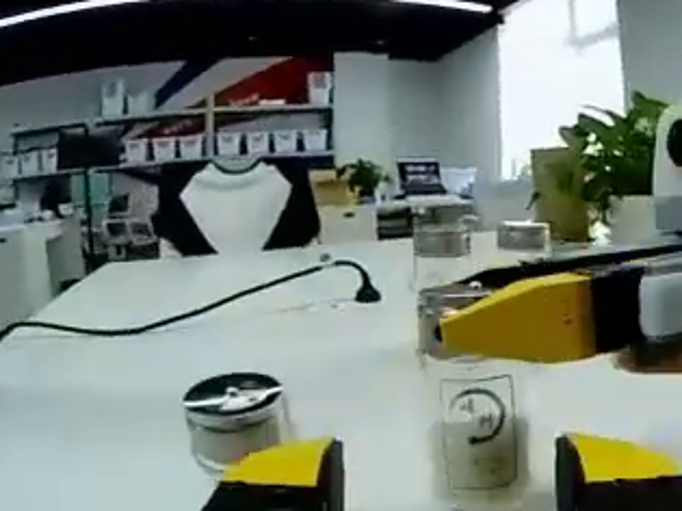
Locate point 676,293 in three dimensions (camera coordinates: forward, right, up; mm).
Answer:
(115, 104, -13)

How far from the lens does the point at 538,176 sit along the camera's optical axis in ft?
3.806

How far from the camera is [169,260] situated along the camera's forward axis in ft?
3.761

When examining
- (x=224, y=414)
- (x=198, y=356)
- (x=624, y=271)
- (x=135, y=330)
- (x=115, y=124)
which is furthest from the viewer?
(x=115, y=124)

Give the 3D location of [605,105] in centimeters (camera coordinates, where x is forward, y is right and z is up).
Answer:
(282.2, 190.3, 113.2)

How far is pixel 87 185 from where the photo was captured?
3.374 meters

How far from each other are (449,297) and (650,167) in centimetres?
89.4

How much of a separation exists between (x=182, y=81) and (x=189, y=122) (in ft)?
1.741

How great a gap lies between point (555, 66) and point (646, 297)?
156.20 inches

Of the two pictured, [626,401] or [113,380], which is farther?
[113,380]

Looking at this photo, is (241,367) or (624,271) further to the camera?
(241,367)

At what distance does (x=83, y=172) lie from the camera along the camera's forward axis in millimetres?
3480

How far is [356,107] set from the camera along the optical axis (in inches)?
209.59

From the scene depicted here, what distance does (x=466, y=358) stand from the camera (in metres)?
0.150

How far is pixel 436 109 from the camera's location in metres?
5.508

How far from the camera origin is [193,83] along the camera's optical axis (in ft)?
16.483

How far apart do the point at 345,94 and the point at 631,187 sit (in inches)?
190.88

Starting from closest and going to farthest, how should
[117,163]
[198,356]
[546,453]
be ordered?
[546,453], [198,356], [117,163]

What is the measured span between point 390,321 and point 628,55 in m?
3.037

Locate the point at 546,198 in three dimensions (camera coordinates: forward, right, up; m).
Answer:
(1.121, 0.544, 0.155)

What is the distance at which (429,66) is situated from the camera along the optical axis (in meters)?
5.460

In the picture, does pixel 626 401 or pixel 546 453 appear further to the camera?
pixel 626 401

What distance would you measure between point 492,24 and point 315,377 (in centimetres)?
482.8
